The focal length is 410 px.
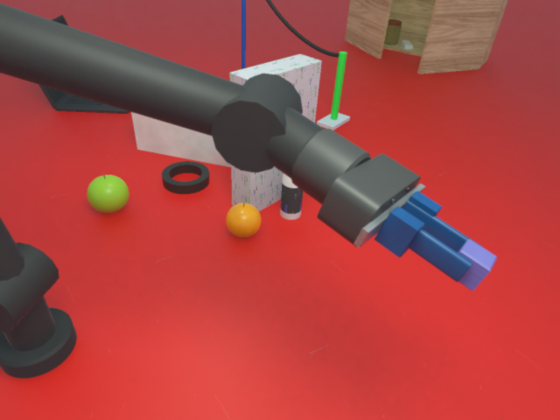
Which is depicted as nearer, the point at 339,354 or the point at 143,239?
the point at 339,354

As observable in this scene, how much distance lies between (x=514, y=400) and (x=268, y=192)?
1.855ft

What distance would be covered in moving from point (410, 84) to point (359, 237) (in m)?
1.48

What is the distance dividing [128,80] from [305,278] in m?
0.48

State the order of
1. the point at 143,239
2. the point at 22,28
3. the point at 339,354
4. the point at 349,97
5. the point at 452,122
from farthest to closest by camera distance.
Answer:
the point at 349,97 > the point at 452,122 > the point at 143,239 > the point at 339,354 > the point at 22,28

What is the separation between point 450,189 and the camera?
3.345 ft

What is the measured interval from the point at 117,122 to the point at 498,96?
1375 millimetres

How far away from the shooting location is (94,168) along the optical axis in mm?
1008

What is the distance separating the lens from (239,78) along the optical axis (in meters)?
0.73

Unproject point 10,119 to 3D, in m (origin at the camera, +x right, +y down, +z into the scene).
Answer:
(-0.783, -0.263, 1.196)

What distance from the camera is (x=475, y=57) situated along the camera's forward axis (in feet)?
5.90

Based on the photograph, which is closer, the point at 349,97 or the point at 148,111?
the point at 148,111

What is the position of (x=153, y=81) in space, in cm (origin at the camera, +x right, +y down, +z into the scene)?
(-11.6, -11.7, 37.7)

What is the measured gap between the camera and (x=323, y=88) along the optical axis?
154.2 cm

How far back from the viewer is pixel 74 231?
2.679ft

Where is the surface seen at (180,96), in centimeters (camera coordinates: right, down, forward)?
(-9.3, -10.6, 38.5)

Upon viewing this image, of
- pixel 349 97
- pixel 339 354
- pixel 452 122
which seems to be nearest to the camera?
pixel 339 354

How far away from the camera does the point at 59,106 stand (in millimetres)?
1259

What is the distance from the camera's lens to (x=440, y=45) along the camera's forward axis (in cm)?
169.5

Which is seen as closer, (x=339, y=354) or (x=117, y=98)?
(x=117, y=98)

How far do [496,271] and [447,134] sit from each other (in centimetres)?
61.2

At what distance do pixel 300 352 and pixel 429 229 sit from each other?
33.5 centimetres

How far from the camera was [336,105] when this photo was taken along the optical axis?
4.110ft
